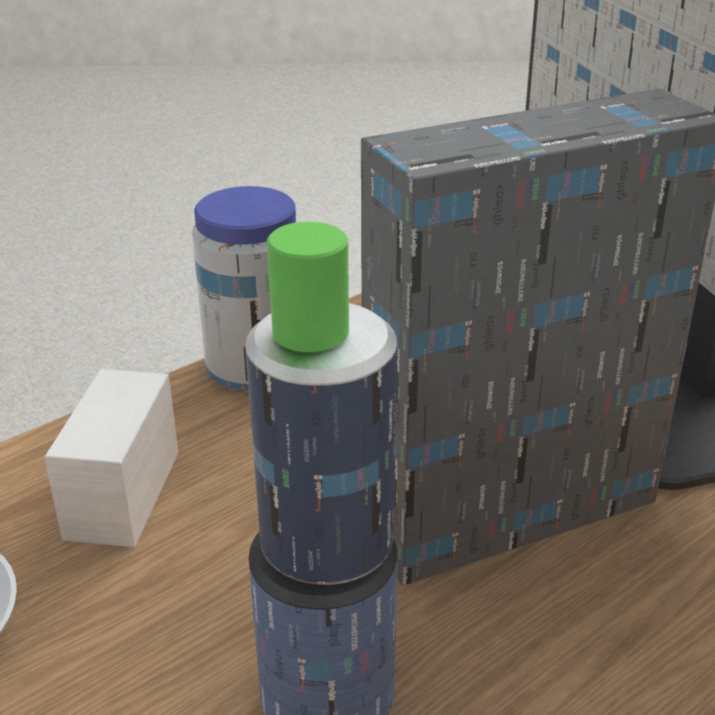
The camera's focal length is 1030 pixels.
1. What's the depth to the spot at (82,26)?
3673 mm.
2. Distance from camera to the jar at (234,272) minus distance to the spot at (269,596): what is it?
263 mm.
3. Could you check which is nearer to the camera, the box at (113,457) or the can at (324,450)?
The can.
4. Please identify which of the spot at (111,387) and the spot at (262,680) is nearest the camera.
The spot at (262,680).
5. What is the distance between the camera and the spot at (154,91)?
3498 mm.
6. Could you estimate how far the spot at (117,565) is from the camera?
656 mm.
7. Estimate the true distance between the jar at (234,272) and the can at (324,450).
338 mm.
8. What's the distance to the spot at (397,508) from the camera position?
615 mm.
